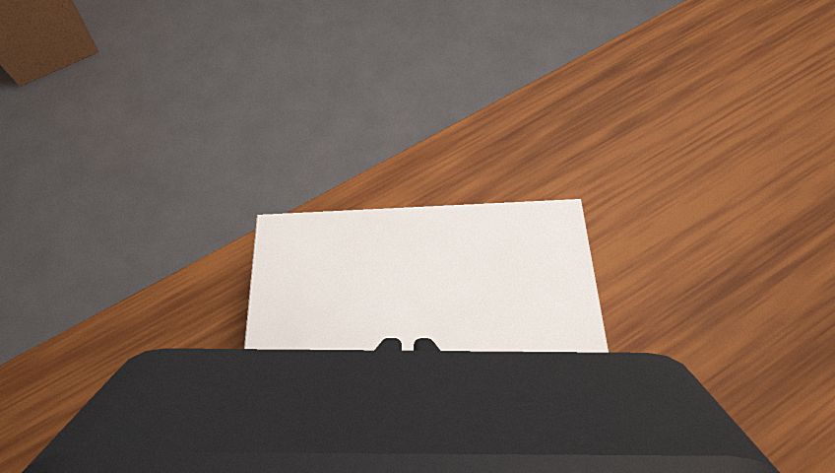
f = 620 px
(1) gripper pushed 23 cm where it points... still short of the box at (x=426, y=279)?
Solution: No
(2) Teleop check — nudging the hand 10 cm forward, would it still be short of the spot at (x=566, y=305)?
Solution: Yes
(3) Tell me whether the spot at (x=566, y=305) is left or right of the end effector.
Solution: Right
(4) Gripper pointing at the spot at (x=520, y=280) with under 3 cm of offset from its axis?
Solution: No
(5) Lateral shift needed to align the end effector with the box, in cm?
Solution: 0.9 cm right
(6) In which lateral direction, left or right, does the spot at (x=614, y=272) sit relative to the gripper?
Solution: Right
